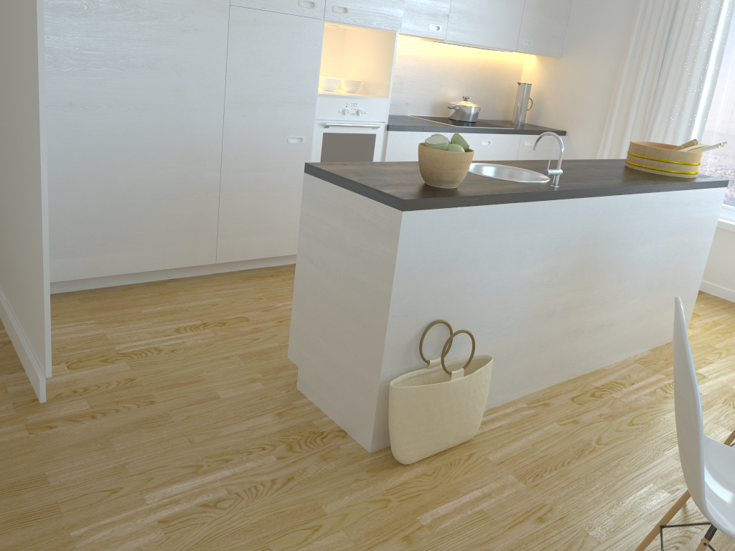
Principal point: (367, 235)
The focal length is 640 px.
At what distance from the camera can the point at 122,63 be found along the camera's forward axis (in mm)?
3114

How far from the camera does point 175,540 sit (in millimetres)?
1805

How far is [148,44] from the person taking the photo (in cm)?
316

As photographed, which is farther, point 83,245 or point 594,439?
point 83,245

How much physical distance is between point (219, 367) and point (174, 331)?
422 millimetres

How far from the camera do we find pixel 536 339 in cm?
278

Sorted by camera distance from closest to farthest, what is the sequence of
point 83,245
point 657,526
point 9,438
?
point 657,526 → point 9,438 → point 83,245

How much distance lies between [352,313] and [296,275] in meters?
0.40

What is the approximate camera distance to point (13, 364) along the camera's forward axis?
2.60 m

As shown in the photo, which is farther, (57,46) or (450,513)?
(57,46)

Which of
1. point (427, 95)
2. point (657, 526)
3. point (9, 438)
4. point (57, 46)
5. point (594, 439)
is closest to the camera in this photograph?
point (657, 526)

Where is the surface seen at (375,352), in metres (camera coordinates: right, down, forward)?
(0.03, 0.41, 2.24)

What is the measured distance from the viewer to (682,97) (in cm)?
460

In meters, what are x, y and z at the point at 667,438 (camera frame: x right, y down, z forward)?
(1.25, 0.84, 2.65)

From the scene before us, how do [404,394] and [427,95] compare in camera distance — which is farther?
[427,95]

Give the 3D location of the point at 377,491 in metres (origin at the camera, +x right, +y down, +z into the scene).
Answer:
(0.03, 0.85, 2.11)

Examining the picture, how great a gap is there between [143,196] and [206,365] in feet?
3.57

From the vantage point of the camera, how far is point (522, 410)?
8.93ft

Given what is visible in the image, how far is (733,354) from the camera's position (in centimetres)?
359

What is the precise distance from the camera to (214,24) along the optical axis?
3.34 meters

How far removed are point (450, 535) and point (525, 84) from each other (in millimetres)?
4367

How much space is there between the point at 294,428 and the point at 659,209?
204 centimetres

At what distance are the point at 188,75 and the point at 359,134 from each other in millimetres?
1227
